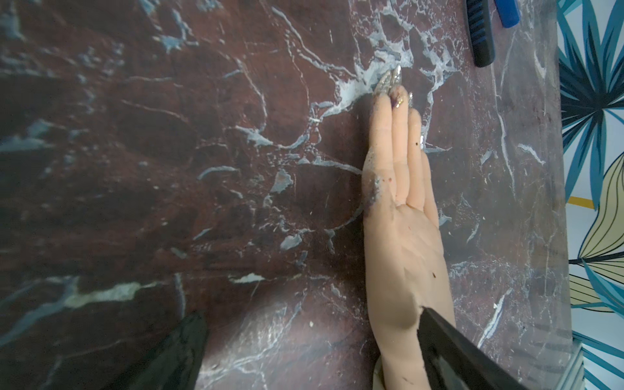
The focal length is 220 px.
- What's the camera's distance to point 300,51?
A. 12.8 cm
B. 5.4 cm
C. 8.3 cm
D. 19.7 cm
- A
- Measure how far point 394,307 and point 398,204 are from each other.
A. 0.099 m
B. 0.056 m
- B
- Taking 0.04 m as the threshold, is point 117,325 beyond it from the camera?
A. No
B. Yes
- B
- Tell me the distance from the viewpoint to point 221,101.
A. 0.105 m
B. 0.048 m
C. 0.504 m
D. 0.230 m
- A
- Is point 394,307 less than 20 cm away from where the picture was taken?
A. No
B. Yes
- B
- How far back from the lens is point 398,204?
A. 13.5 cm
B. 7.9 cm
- A
